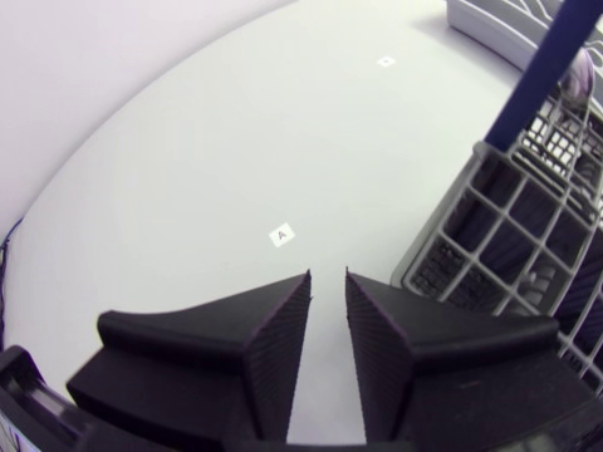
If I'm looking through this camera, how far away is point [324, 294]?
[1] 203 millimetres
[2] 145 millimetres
[1]
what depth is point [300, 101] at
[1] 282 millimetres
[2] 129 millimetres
[1]
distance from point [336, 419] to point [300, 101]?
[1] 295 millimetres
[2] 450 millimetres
[1]
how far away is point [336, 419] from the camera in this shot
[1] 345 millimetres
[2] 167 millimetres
[2]
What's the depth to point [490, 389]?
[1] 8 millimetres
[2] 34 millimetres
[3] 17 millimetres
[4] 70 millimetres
[2]
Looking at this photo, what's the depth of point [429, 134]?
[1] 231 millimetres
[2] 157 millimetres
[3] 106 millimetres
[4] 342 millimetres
[1]
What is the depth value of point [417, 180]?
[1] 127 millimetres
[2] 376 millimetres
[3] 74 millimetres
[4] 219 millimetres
[4]
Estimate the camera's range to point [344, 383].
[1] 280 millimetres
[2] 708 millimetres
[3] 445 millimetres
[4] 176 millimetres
[4]
